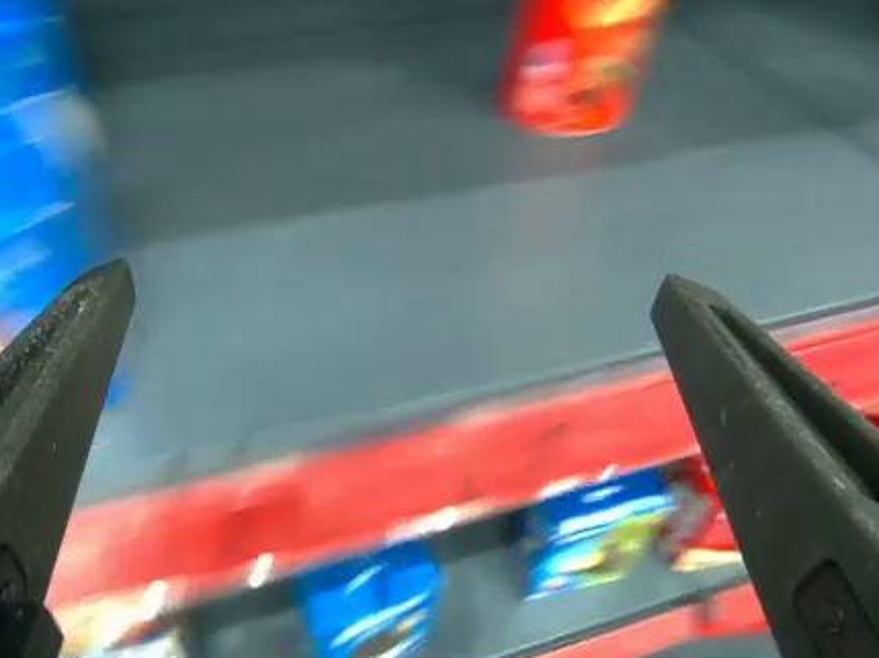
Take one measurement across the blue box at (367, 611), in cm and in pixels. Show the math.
Physical size ≈ 9.6 cm
Opposite edges: (309, 630), (438, 590)
Apparent size = sqrt((438 - 309)^2 + (630 - 590)^2) = 135 px
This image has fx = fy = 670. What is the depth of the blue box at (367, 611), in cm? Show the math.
Depth = focal length * physical size / apparent size = 670 * 9.6 / 135 = 47.6 cm
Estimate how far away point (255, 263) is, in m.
0.306
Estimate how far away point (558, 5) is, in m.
0.334
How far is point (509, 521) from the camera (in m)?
0.658
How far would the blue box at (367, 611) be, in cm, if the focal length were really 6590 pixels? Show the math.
Depth = focal length * physical size / apparent size = 6590 * 9.6 / 135 = 468.6 cm
